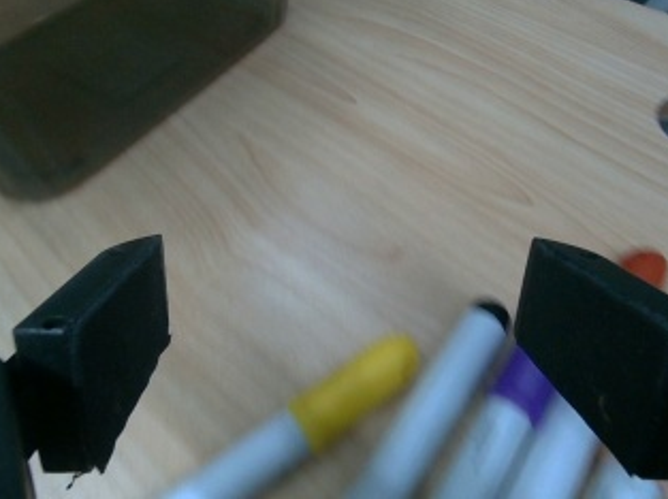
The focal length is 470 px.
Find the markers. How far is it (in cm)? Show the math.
Location: (442, 412)
Endpoints: (408, 397), (454, 425)
Apparent span = √((454 - 408)² + (425 - 397)²) = 54 px
Actual span ≈ 1.6 cm
Depth = focal length × actual span / apparent span = 470 × 1.6 / 54 = 13.9 cm
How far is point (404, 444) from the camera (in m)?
0.135
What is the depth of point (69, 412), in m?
0.064
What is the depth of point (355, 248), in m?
0.190
